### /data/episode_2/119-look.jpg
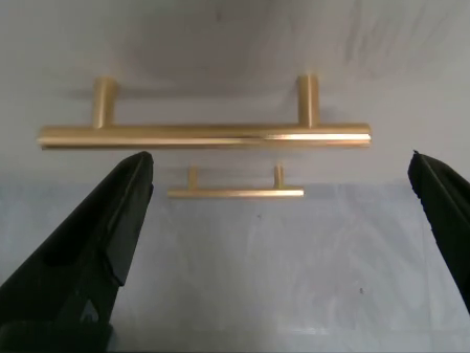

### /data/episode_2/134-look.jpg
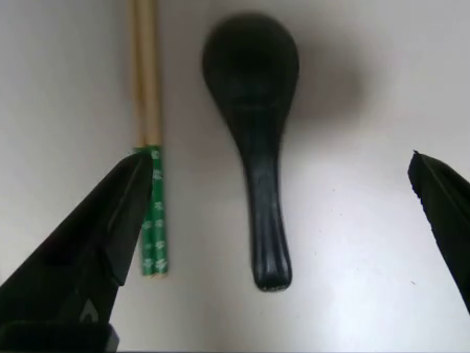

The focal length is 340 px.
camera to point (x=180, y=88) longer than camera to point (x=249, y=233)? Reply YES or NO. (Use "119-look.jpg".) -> NO
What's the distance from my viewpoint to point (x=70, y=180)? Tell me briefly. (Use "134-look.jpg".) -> Approximately 20.0 centimetres.
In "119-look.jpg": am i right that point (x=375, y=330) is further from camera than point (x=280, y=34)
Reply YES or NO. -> YES
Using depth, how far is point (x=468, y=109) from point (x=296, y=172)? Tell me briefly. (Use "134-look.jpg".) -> It's about 9.2 centimetres.
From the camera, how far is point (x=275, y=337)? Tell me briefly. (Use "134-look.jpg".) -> Somewhere near 21.2 centimetres.
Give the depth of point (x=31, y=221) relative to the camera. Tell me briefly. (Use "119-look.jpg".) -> Approximately 61.7 centimetres.
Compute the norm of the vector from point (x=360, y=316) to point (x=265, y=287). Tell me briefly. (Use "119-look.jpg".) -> Close to 15.7 centimetres.
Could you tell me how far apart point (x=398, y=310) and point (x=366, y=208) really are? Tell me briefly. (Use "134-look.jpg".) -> Around 7.0 centimetres, point to point.
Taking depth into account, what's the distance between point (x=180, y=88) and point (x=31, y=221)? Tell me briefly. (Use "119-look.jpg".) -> Somewhere around 54.0 centimetres.
